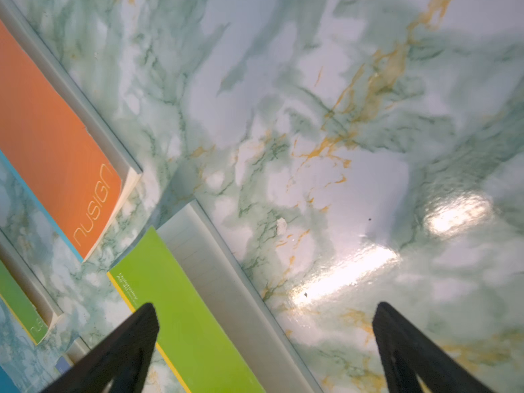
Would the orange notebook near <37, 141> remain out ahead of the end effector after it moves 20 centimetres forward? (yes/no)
No.
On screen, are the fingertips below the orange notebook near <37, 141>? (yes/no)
Yes.
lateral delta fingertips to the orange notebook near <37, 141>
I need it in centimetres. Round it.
19 centimetres left.
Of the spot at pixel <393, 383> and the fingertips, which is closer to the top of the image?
The fingertips.
